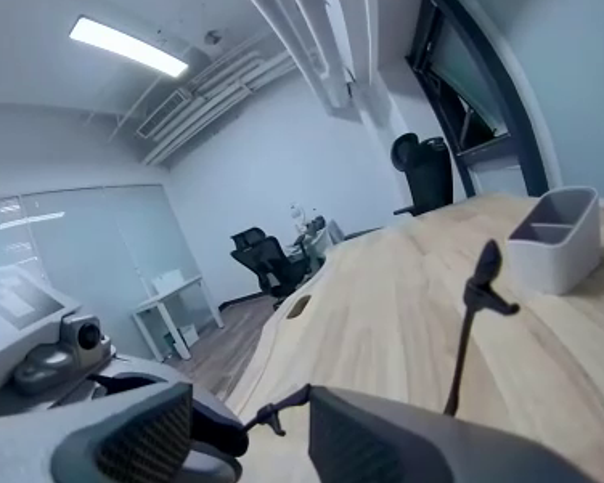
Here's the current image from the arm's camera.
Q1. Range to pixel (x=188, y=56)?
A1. ~249.5 cm

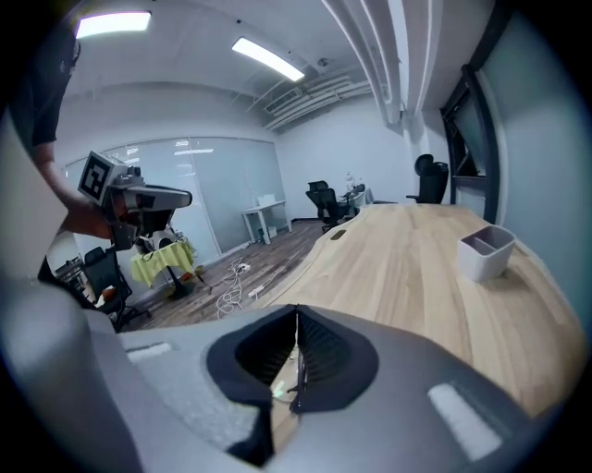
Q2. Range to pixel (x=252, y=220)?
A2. ~313.5 cm

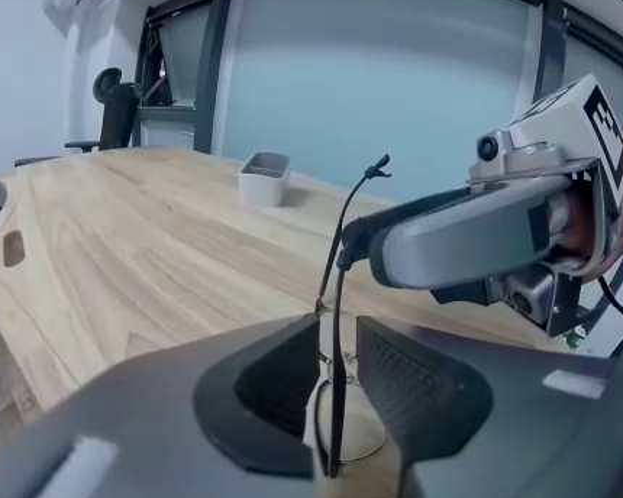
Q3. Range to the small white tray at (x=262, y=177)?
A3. ~40.3 cm

